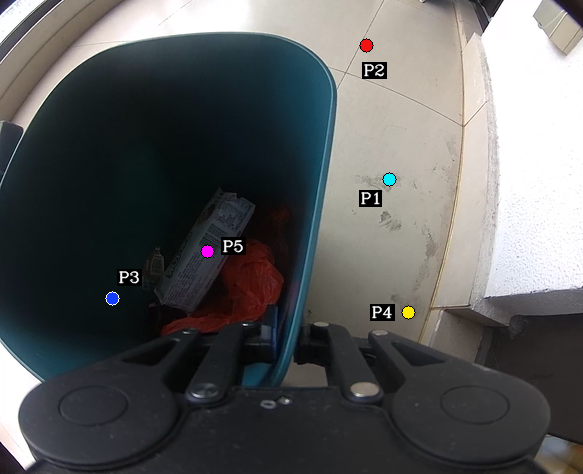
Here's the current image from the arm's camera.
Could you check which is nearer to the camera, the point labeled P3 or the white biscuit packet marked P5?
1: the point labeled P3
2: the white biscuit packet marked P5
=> 1: the point labeled P3
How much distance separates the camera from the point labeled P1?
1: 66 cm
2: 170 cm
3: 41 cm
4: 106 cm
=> 3: 41 cm
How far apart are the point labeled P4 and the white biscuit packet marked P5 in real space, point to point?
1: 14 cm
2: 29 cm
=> 2: 29 cm
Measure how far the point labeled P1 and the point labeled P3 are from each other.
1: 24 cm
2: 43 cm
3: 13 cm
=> 2: 43 cm
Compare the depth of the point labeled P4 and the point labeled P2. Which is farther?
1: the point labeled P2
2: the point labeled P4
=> 1: the point labeled P2
